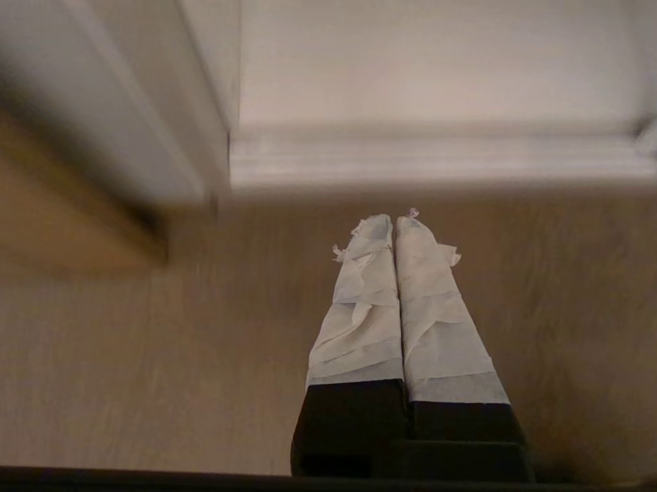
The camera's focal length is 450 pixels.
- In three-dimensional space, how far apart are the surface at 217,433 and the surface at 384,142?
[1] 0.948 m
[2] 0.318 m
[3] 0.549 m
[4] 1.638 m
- 3
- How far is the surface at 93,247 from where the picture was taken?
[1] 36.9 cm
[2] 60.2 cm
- 2
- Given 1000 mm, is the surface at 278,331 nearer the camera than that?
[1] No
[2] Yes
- 2
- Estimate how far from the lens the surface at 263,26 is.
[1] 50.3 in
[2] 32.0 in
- 2
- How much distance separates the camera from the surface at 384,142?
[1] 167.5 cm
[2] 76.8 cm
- 2
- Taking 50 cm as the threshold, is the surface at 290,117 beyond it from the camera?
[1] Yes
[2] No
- 1
